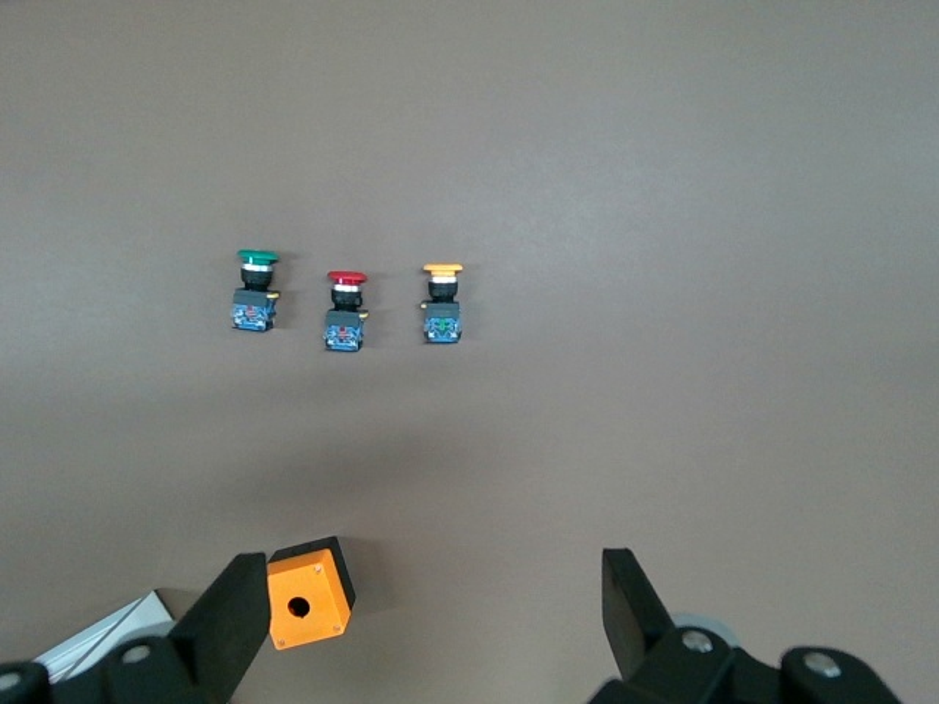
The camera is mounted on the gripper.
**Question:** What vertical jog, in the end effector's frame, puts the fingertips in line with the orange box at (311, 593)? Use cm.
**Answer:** Aligning the fingers with the orange box, as seen in the wrist camera, takes a vertical move of 21.7 cm down.

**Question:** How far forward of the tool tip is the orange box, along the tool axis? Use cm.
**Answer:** The forward offset of the orange box from the gripper's fingertips along the gripper's pointing direction is 36.5 cm.

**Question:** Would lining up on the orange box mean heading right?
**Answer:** No

